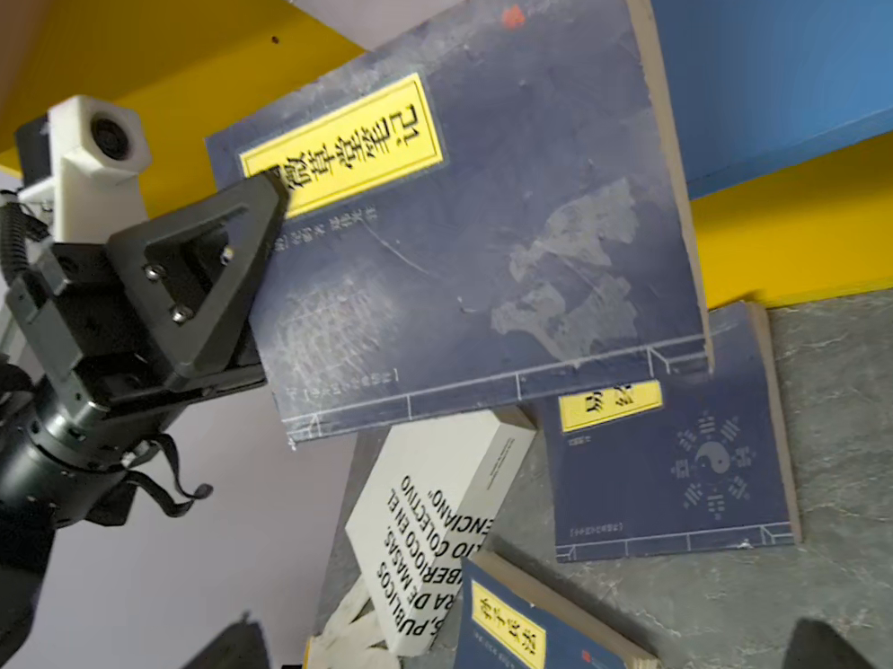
Would you be wrong to say the dark blue book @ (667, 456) is in neither the centre nor the left of the picture?
Answer:
no
Seen from the wrist camera, if the arm fetches the dark blue book and brings it back to the gripper's starting point, is the trip back a move to the left?
Answer:
yes
